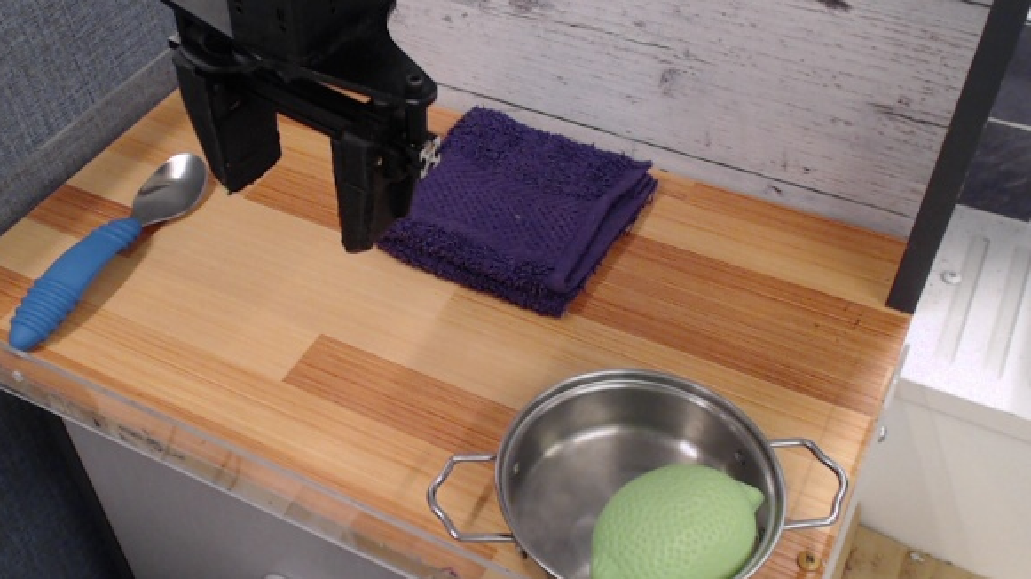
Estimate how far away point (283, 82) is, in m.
0.334
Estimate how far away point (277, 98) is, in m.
0.335
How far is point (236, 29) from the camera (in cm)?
31.6
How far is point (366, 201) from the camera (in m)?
0.324
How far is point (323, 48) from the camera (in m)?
0.313
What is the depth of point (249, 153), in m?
0.370
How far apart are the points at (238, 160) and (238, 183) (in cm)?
0.9
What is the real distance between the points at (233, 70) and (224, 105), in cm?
1.4
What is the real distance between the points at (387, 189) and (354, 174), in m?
0.026
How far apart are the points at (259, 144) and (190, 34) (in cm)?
4.4
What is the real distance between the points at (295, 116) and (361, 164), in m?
0.036
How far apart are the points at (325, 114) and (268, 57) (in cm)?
2.5
